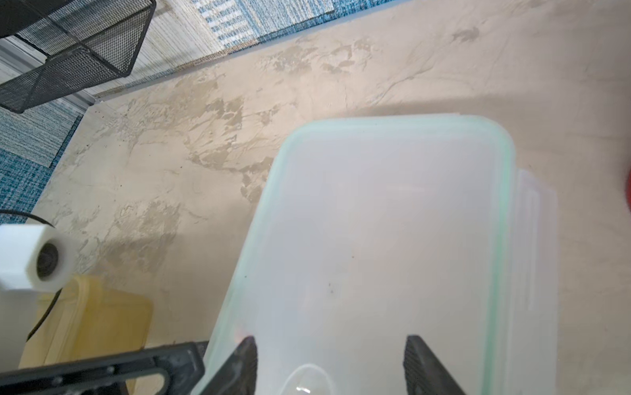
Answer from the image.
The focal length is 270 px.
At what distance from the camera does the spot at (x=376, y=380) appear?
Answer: 17.1 centimeters
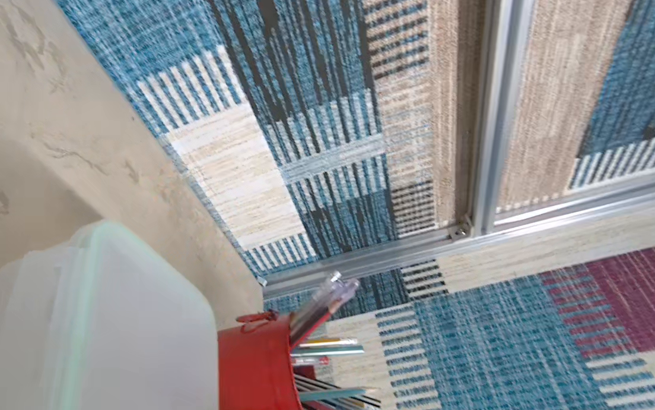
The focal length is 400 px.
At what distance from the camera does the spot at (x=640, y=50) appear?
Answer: 50.5 centimeters
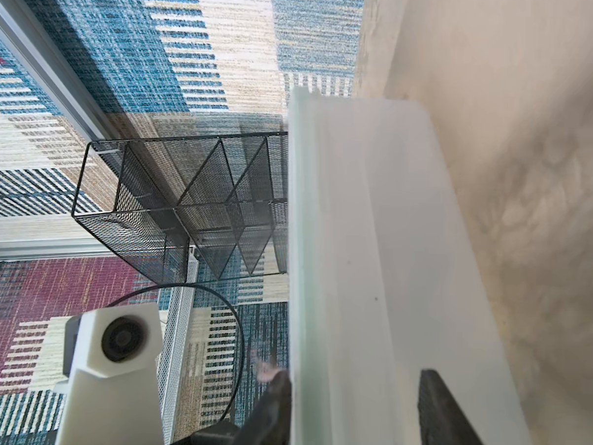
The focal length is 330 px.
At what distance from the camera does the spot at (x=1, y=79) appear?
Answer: 50.3 centimeters
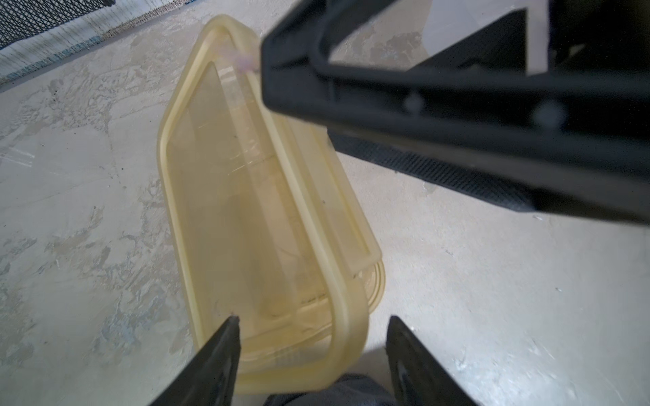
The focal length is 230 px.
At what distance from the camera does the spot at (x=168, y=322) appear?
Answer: 21.1 centimeters
